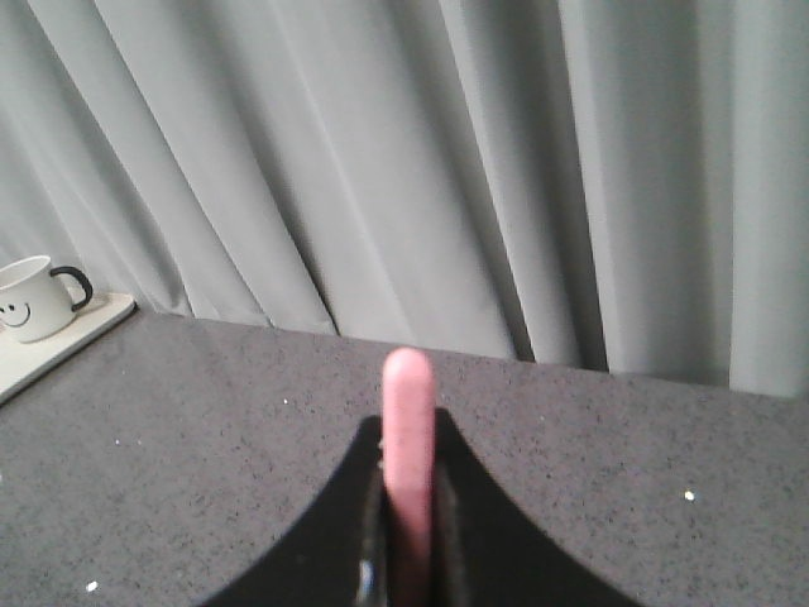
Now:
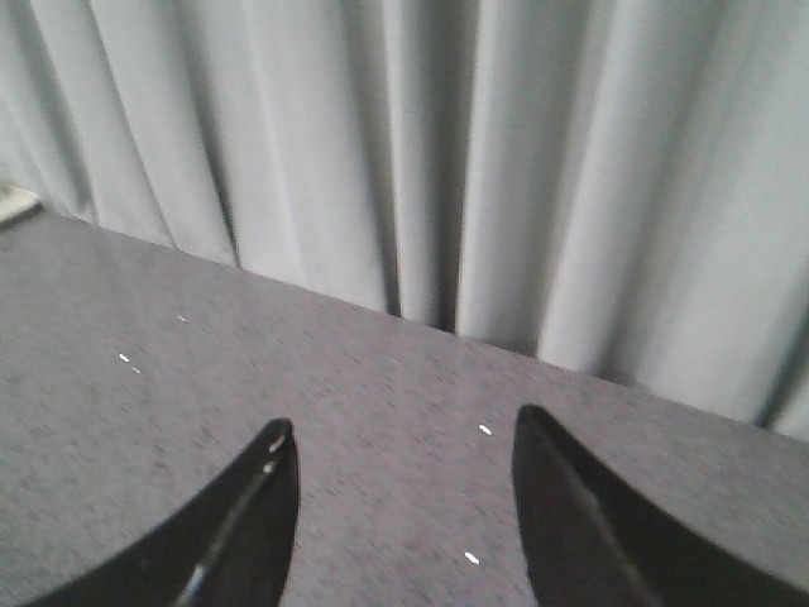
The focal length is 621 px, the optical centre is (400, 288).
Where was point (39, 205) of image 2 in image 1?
[136, 306]
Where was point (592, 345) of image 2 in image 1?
[806, 359]
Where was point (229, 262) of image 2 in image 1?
[328, 331]
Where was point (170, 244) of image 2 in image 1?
[265, 323]
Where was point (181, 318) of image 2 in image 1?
[284, 401]
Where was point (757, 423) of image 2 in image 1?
out of view
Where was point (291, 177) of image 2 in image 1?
[379, 220]
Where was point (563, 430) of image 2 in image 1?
on the gripper
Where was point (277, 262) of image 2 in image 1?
[380, 321]
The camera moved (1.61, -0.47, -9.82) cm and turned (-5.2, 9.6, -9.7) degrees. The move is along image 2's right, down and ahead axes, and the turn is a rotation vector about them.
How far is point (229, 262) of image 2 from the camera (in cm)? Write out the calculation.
In image 1: (328, 331)
Lens distortion: small
Corrected for the turn = (328, 331) rotated by (5.2, -9.6, 9.7) degrees = (218, 253)
Shift in x = 218 - 229 = -11 px
Pixels from centre = 218 - 400 = -182 px
Depth = (focal length * move right - pixels from centre * move ahead) / shift = (621 * 1.61 - (-182) * (-9.82)) / (-11) = (999.81 - 1787.24) / (-11) = -787.43 / (-11) = 71.6 cm
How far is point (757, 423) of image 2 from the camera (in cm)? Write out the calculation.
In image 1: out of view, so can't triangulate
Estimated depth: about 51.2 cm
